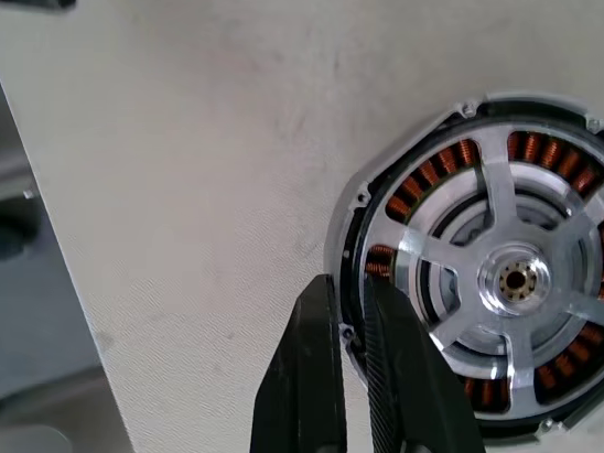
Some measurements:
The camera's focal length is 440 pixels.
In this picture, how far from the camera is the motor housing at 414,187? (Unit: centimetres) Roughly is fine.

10

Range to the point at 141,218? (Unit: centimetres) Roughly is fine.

16

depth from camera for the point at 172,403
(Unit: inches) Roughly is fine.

6

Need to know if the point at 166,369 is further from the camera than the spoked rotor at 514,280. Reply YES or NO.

YES

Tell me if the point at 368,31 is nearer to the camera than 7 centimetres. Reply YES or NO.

NO

